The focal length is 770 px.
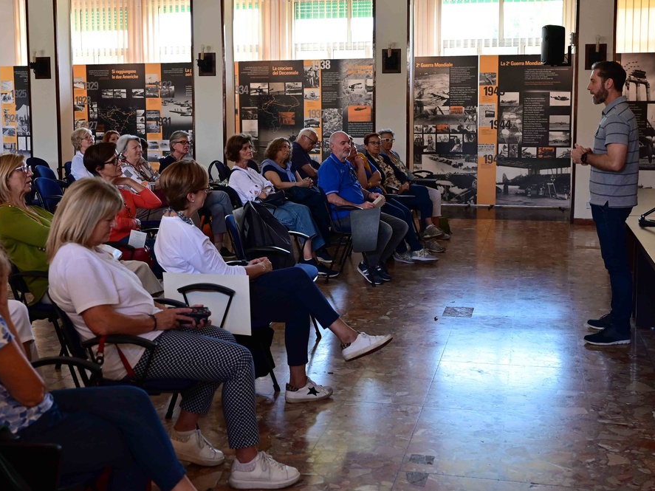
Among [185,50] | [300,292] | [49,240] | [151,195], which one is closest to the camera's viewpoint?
[49,240]

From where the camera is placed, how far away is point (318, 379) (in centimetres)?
430

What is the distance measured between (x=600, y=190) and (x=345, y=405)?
2.26 meters

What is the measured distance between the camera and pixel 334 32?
13570 mm

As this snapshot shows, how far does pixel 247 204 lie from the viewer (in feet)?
17.0

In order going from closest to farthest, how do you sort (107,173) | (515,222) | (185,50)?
(107,173) → (515,222) → (185,50)

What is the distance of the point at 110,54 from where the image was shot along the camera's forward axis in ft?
45.9

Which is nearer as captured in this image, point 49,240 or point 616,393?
point 49,240

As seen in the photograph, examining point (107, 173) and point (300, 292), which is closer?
point (300, 292)

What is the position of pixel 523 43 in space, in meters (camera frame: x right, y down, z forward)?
(3.25, -3.36, 12.75)

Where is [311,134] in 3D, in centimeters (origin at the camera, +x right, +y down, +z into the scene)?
(-18, -129, 896)

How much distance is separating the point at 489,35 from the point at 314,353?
9.61 meters

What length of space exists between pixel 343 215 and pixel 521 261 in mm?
2016

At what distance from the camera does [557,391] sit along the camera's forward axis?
406 cm

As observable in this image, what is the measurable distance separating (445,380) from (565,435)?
91cm

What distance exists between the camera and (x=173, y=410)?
3845 mm

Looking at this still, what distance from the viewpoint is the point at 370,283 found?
6866mm

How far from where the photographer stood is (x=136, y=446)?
2359mm

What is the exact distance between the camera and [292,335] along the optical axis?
3.86 metres

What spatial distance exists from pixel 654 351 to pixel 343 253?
3548 mm

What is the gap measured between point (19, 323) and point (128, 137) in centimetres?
469

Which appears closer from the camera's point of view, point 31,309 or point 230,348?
point 230,348

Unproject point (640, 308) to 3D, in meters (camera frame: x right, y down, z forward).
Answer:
(2.18, 0.44, 5.33)
